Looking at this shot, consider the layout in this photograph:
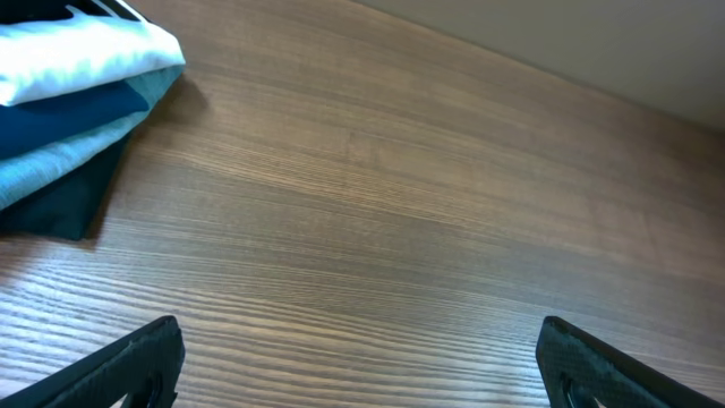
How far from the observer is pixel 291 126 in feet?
1.39

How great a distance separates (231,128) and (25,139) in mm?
174

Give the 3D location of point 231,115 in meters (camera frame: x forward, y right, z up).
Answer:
(0.403, -0.146, 0.099)

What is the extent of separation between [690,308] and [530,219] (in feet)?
0.84

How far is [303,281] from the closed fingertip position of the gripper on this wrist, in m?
0.25

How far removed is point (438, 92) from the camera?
1.786 feet

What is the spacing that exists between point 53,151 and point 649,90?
36.52 inches

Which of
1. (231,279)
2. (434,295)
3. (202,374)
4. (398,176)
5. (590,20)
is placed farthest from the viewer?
(590,20)

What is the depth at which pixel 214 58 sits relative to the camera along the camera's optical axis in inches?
17.18

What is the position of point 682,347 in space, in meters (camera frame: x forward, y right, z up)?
(0.454, 0.397, -0.177)

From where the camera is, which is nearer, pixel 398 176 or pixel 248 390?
pixel 248 390

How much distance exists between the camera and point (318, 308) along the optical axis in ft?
1.08

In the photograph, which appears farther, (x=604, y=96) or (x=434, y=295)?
(x=604, y=96)

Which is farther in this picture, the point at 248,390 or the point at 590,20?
the point at 590,20

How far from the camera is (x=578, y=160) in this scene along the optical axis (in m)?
0.58

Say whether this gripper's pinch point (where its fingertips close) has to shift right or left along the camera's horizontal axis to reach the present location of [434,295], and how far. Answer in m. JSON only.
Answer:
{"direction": "right", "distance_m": 0.073}

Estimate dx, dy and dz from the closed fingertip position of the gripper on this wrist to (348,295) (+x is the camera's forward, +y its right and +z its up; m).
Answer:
(0.251, -0.014, -0.051)

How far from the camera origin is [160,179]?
1.118ft

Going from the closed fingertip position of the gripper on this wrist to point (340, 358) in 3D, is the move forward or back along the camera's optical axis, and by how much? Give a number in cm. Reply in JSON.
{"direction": "forward", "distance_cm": 22.0}

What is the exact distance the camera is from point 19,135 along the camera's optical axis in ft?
0.81

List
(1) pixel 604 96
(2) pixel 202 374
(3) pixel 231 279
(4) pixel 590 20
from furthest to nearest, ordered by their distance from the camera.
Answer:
(1) pixel 604 96
(4) pixel 590 20
(3) pixel 231 279
(2) pixel 202 374

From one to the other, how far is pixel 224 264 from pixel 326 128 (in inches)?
7.90

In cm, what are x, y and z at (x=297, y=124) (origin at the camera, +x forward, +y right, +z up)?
(42.8, -7.7, 9.4)

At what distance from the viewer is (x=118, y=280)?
0.948ft

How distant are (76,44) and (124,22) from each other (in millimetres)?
58

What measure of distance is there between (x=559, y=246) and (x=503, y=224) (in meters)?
0.08

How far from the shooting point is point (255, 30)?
483 millimetres
